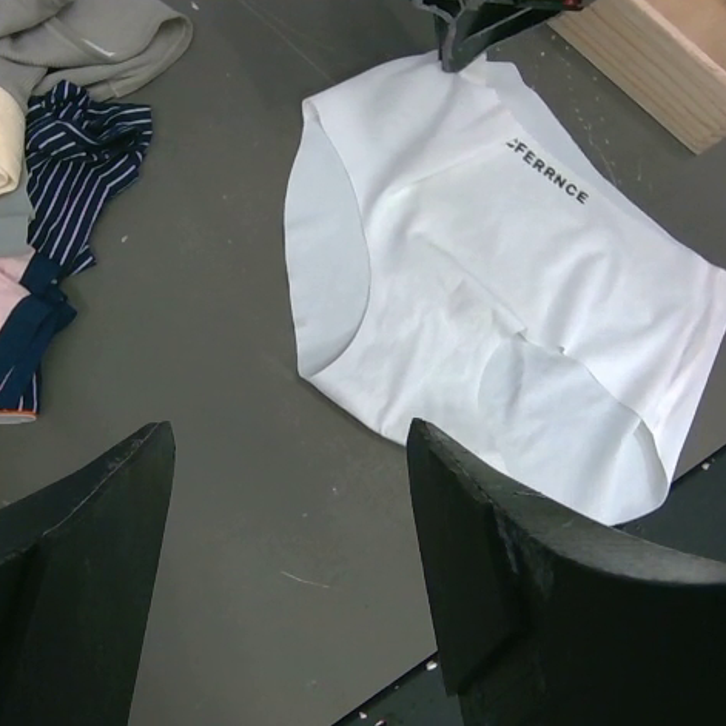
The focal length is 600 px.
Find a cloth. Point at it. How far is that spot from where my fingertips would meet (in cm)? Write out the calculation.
Where the fingertips would meet: at (287, 437), depth ≈ 14.9 cm
Cloth: at (483, 290), depth ≈ 36.0 cm
Ahead = object depth - fingertip depth = 36.0 - 14.9 = 21.1 cm
Right of the fingertips ≈ 11.8 cm
Down from the fingertips ≈ -6.1 cm
Total distance = √(ahead² + right² + down²) = √(21.1² + 11.8² + (-6.1)²) = 24.9 cm
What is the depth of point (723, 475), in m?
0.354
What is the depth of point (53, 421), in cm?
32.2
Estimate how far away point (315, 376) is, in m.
0.340
